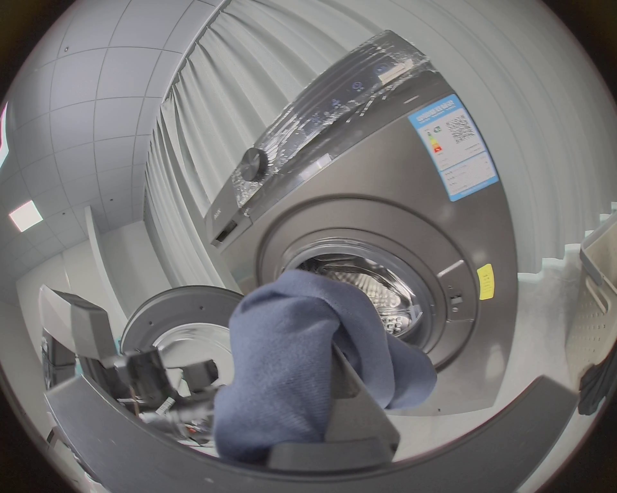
For this image, determine the depth of the spot at (x=374, y=130).
a: 4.3 in
b: 6.6 in
b
Next, the distance between the spot at (x=453, y=211) and the spot at (x=417, y=205).
a: 0.8 in
b: 1.7 in
b
What's the distance from my viewpoint to the spot at (x=417, y=205)?
a: 5.0 in
b: 7.0 in
b
Please compute the straight-line distance between the spot at (x=393, y=321) and the spot at (x=374, y=130).
a: 8.1 in
b: 22.7 in
c: 38.1 in
d: 13.5 in
b
